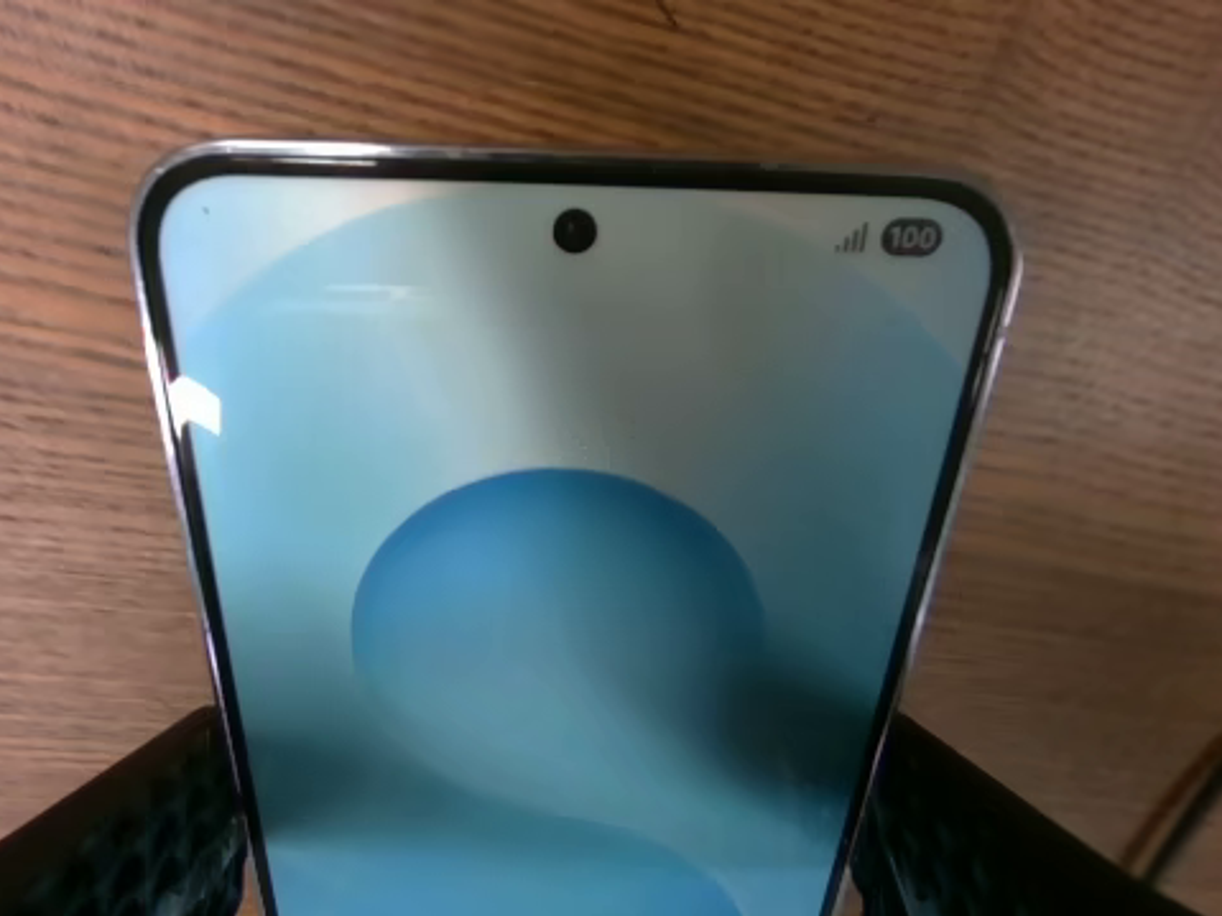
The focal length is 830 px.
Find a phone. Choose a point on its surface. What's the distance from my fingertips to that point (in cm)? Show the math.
Where the fingertips would meet: at (546, 754), depth ≈ 9.5 cm
Phone: at (572, 391), depth ≈ 7.0 cm
Forward = object depth − fingertip depth = 7.0 − 9.5 = -2.5 cm
Right of the fingertips ≈ 0.2 cm
Down from the fingertips ≈ -4.0 cm
Distance = √(forward² + right² + down²) = √((-2.5)² + 0.2² + (-4.0)²) = 4.7 cm
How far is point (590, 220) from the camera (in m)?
0.06
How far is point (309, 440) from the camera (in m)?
0.07
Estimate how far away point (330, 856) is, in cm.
9.3
